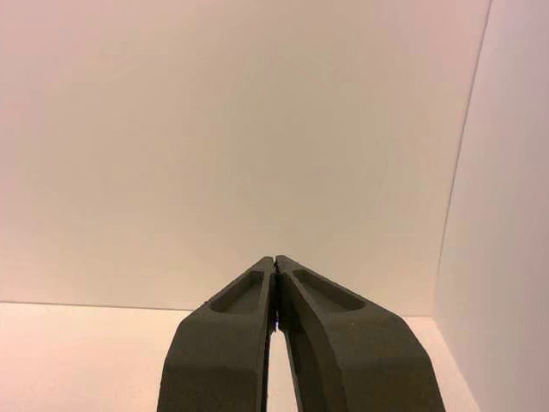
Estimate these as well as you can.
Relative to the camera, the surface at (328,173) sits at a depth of 23 inches.
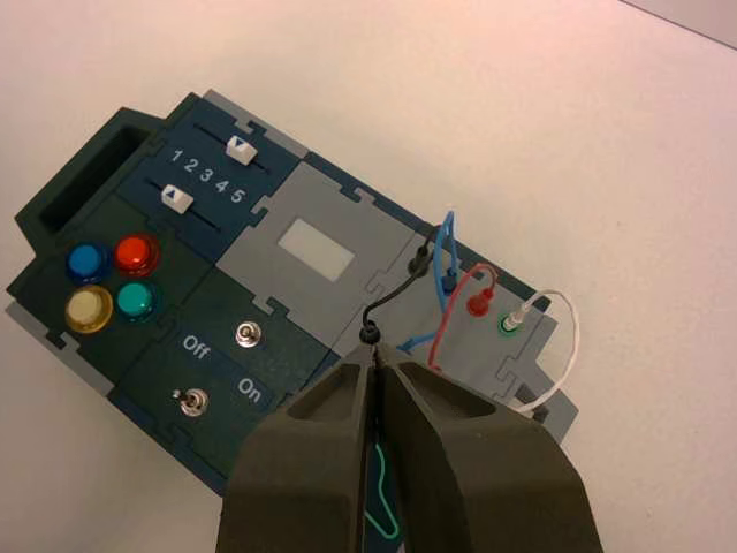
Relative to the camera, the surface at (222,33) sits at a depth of 20 inches.
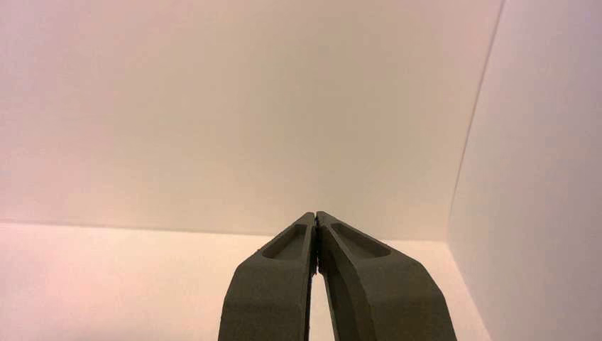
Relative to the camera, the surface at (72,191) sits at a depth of 26 inches.
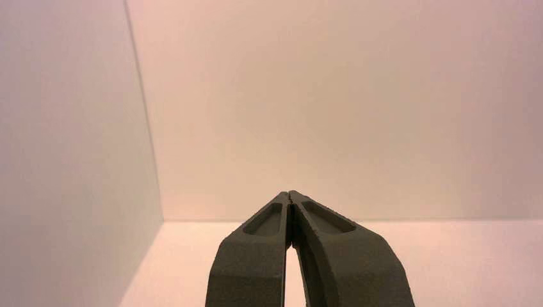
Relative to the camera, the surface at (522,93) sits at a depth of 22 inches.
